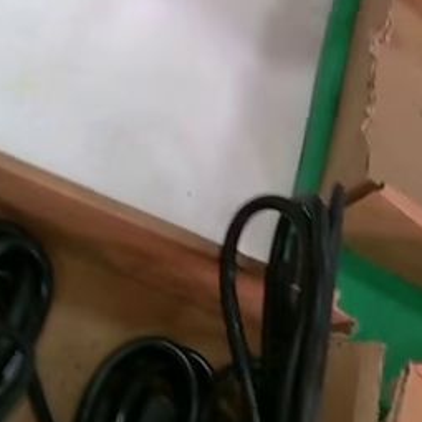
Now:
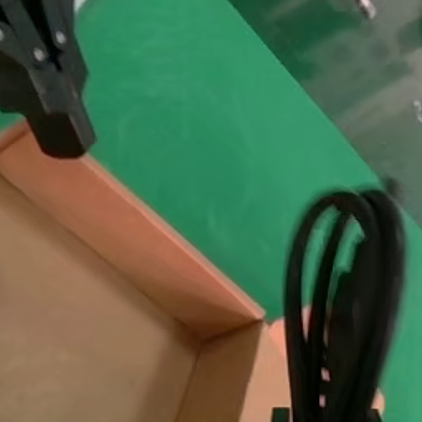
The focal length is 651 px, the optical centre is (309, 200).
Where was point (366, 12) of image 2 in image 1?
out of view
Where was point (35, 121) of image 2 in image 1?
out of view
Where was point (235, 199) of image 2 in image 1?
out of view
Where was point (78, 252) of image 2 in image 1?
out of view
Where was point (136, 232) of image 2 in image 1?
out of view
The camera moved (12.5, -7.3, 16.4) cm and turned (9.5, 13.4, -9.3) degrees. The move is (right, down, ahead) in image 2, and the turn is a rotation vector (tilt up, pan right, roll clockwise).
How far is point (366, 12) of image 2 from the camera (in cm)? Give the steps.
Match in image 1: out of view, so can't triangulate
Depth by eye: about 358.6 cm
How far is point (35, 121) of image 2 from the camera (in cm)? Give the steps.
Match in image 1: out of view, so can't triangulate
Depth by eye: about 27.0 cm
